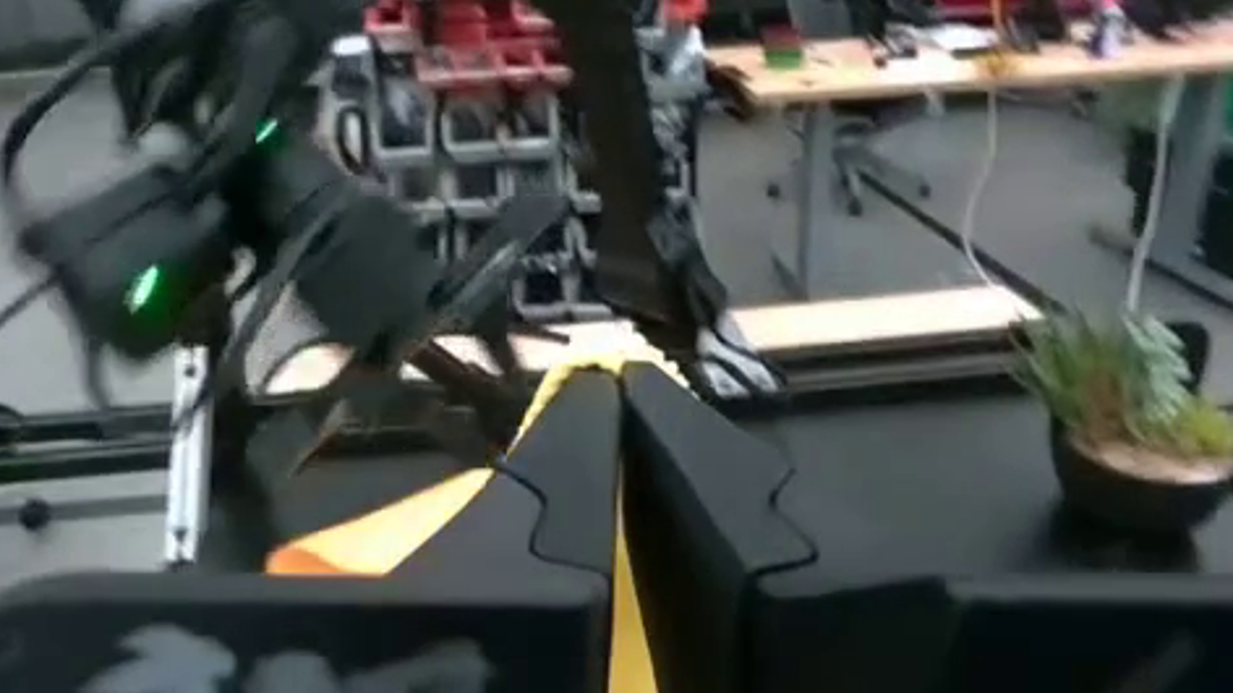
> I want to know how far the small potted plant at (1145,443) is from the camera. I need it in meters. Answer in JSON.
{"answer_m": 0.508}
